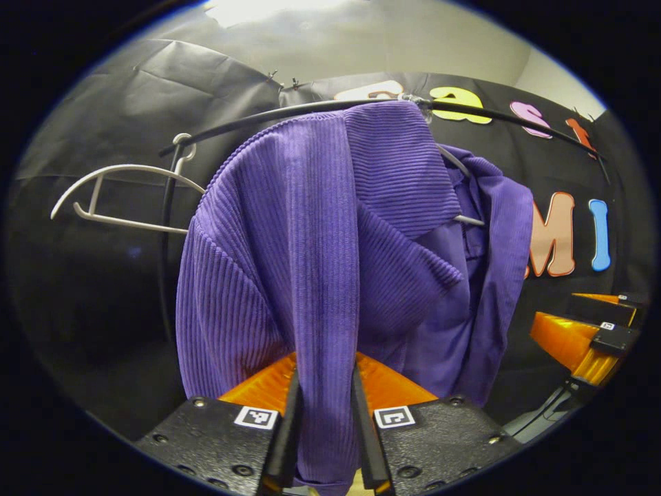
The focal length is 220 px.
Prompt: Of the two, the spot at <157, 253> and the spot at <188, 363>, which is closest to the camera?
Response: the spot at <188, 363>

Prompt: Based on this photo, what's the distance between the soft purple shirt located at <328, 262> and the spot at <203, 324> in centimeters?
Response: 8.2 cm

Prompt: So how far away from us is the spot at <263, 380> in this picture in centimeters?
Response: 8.9 cm

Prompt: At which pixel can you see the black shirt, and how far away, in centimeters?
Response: I can't spot any black shirt.

